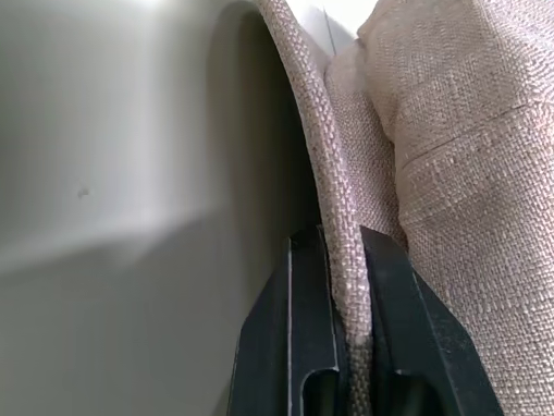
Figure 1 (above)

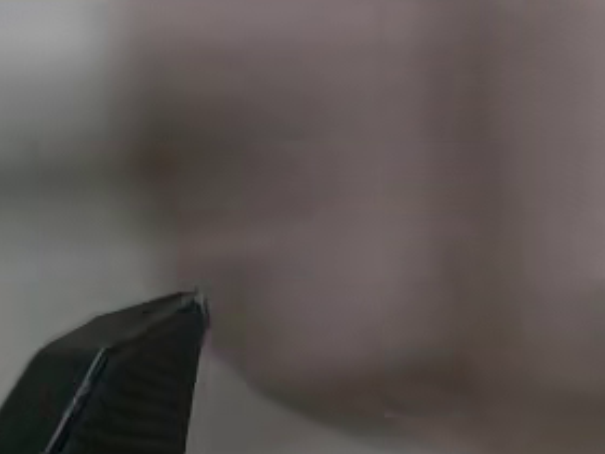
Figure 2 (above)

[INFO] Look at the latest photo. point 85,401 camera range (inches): 2.8
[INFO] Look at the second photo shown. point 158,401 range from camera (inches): 3.5
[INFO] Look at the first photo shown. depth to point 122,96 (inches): 3.9
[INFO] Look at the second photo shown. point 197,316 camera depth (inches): 4.0
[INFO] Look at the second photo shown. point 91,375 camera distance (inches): 2.9
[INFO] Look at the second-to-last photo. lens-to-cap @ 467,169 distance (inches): 3.5
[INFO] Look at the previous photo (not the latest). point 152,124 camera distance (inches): 4.0
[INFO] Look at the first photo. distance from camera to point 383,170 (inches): 4.4
